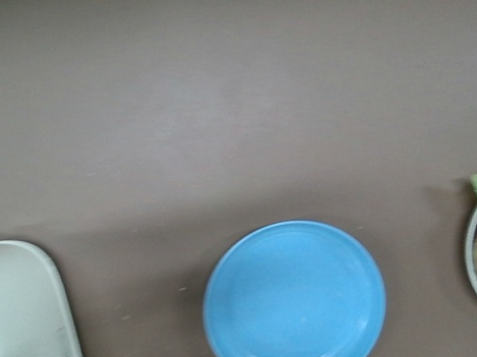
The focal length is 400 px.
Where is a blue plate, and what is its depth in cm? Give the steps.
Position in the image: (295, 294)
Edges: (210, 346), (375, 266)
Span in the image = sqrt((375 - 210)^2 + (346 - 266)^2) = 183 px
Physical span: about 20.1 cm
Distance = focal length * physical span / span in the image = 400 * 20.1 / 183 = 43.9 cm
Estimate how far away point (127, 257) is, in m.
0.439
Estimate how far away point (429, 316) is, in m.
0.466
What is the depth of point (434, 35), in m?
0.419
